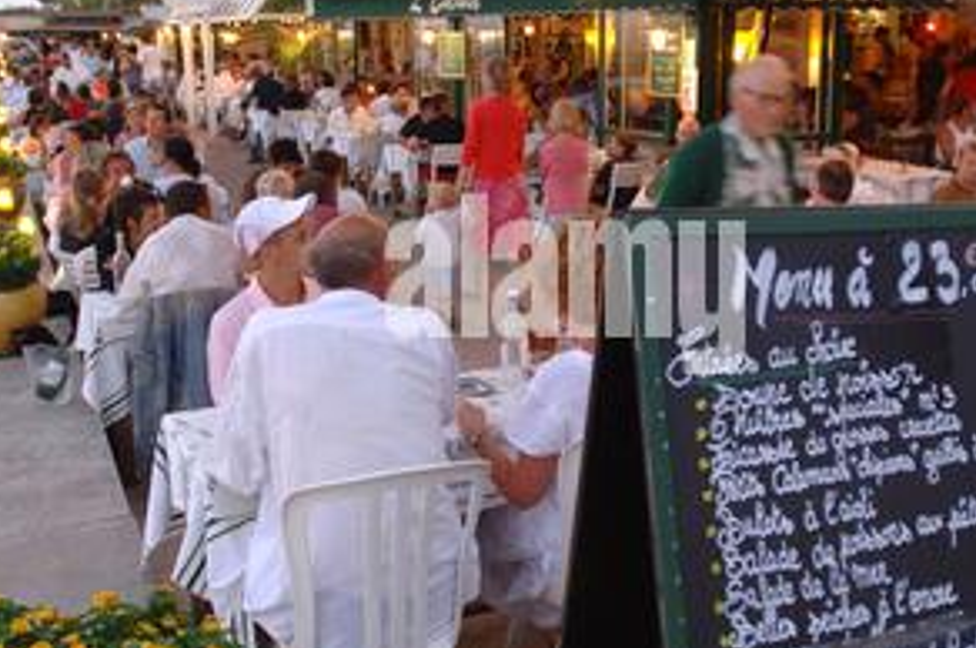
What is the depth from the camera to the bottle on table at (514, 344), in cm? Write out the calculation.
Edge pixels: (509, 289), (516, 385)
Actual span across the line of sight ~ 35.8 cm
Span in pixels = sqrt((516 - 509)**2 + (385 - 289)**2) = 96 px
Focal length ~ 1240 px
Depth = focal length * actual span / span in pixels = 1240 * 35.8 / 96 = 462.4 cm
